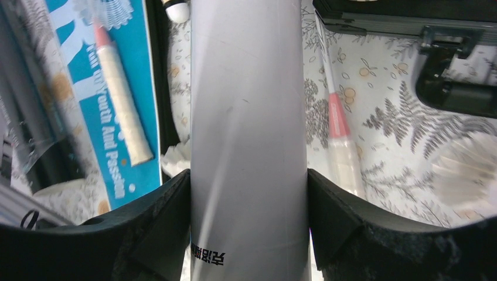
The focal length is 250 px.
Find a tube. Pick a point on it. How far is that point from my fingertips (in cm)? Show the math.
Where the fingertips would meet: at (249, 174), depth ≈ 14.9 cm
Tube: at (249, 117), depth ≈ 10.8 cm
Forward = object depth - fingertip depth = 10.8 - 14.9 = -4.1 cm
Right of the fingertips ≈ 0.0 cm
Down from the fingertips ≈ -2.9 cm
Straight-line distance = sqrt(forward^2 + right^2 + down^2) = sqrt((-4.1)^2 + 0.0^2 + (-2.9)^2) = 5.0 cm
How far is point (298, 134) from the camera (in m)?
0.117
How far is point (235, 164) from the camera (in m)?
0.107
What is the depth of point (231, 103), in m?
0.109
